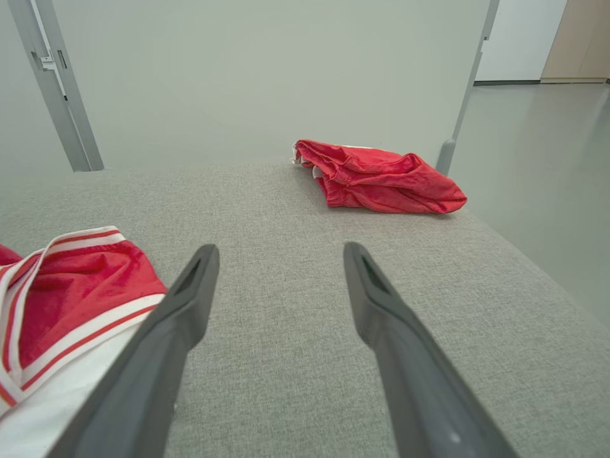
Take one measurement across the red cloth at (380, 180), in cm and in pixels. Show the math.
True span ~ 16.4 cm
Edge pixels: (313, 172), (461, 191)
Apparent span = sqrt((461 - 313)**2 + (191 - 172)**2) = 149 px
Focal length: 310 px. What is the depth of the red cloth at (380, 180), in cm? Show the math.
Depth = focal length * true span / apparent span = 310 * 16.4 / 149 = 34.1 cm
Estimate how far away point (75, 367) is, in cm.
18.3
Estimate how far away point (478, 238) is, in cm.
31.0
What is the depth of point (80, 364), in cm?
18.5
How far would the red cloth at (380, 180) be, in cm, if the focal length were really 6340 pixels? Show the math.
Depth = focal length * true span / apparent span = 6340 * 16.4 / 149 = 697.8 cm
